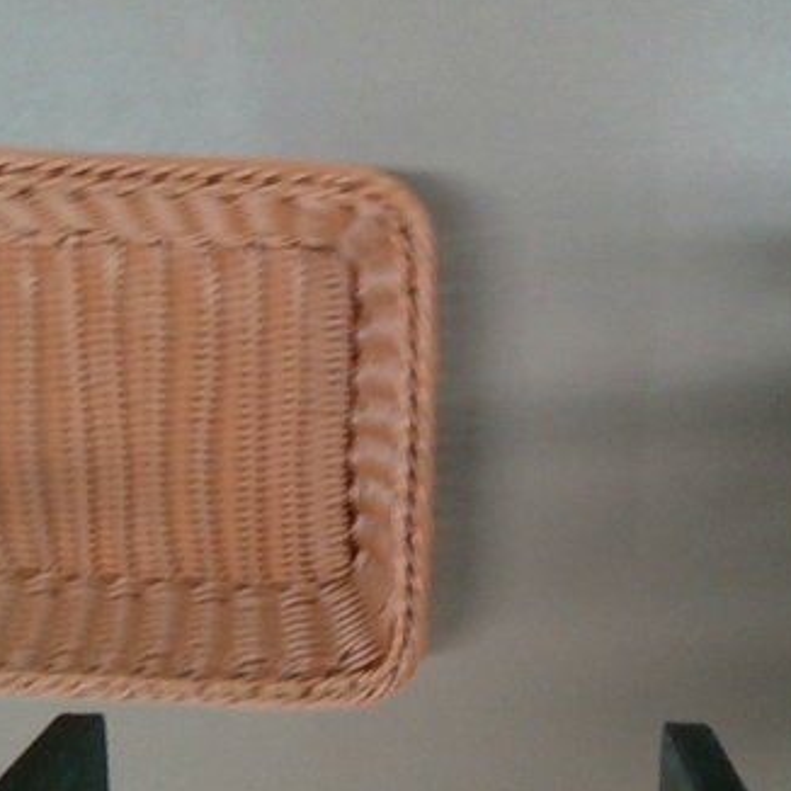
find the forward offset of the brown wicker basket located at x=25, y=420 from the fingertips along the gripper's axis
304 millimeters
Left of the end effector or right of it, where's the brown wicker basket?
left
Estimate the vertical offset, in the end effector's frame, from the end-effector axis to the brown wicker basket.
34 millimeters up
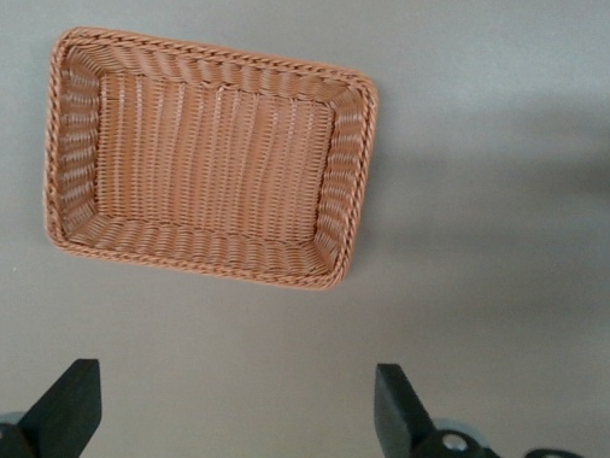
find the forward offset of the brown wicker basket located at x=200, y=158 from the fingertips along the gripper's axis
406 millimeters
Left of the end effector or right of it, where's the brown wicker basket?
left
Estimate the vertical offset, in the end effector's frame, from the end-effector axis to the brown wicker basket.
92 millimeters up
